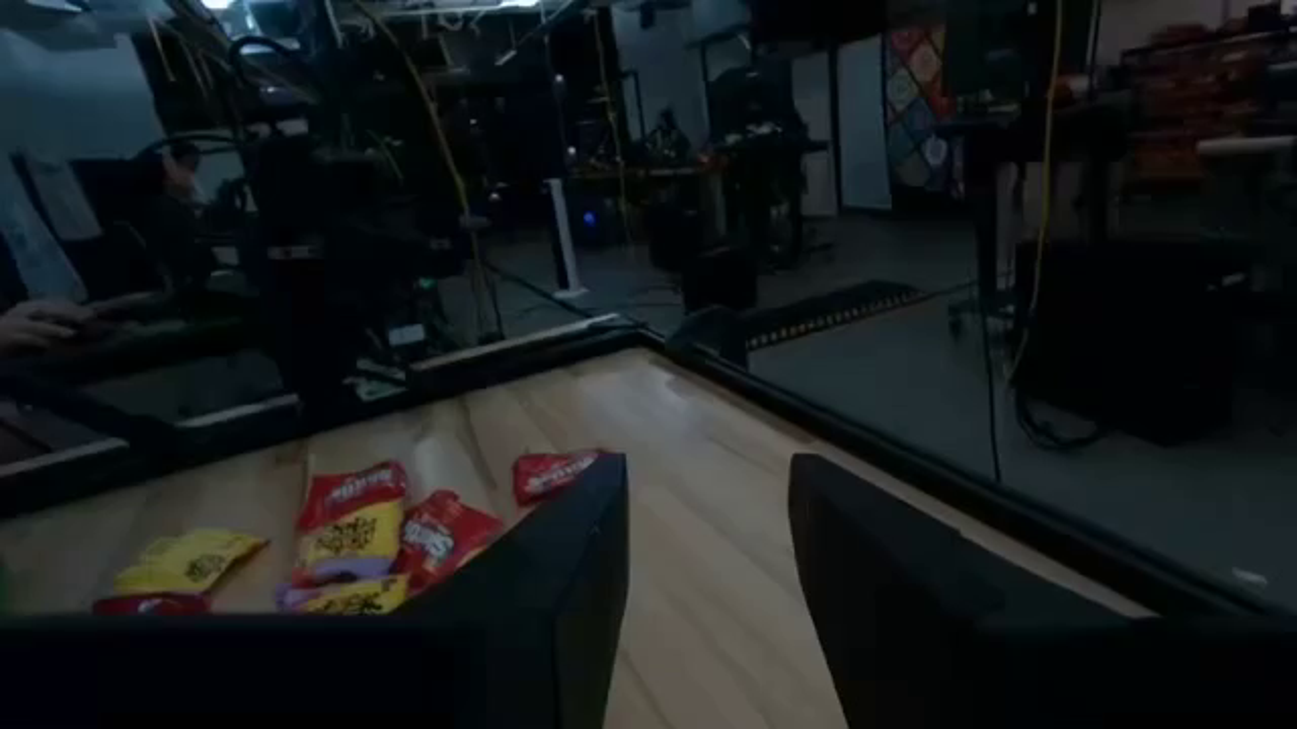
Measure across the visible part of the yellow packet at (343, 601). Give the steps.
Physical size ~ 6.8 cm
Endpoints: (297, 609), (407, 591)
Size in pixels = sqrt((407 - 297)**2 + (609 - 591)**2) = 111 px
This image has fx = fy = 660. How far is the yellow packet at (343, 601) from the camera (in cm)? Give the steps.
Depth = focal length * physical size / size in pixels = 660 * 6.8 / 111 = 40.4 cm
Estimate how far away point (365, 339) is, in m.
0.734
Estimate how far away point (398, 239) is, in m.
0.546
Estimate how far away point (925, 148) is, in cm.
574.7
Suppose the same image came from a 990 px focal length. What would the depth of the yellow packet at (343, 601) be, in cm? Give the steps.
Depth = focal length * physical size / size in pixels = 990 * 6.8 / 111 = 60.6 cm
